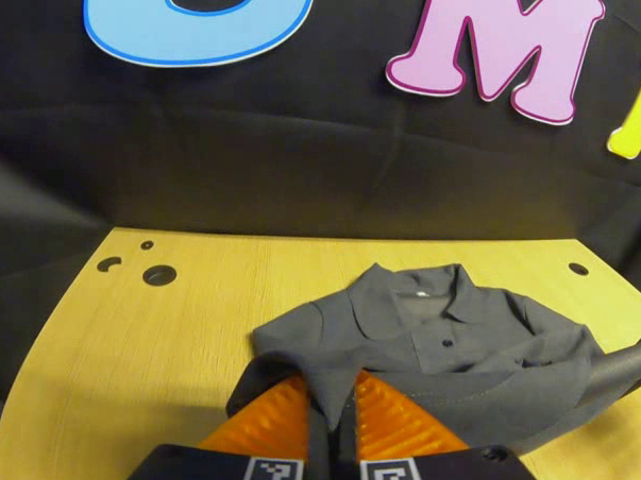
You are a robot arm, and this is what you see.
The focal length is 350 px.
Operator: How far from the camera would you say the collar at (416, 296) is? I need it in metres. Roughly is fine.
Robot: 0.51 metres
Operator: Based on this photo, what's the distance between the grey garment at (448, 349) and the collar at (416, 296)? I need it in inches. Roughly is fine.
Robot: 5 inches
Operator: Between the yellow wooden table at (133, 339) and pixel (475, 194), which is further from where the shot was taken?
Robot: pixel (475, 194)
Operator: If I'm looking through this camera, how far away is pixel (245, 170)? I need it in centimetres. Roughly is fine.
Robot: 48 centimetres
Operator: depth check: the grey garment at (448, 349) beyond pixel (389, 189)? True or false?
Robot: false
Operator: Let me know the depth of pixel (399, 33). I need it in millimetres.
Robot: 342 millimetres
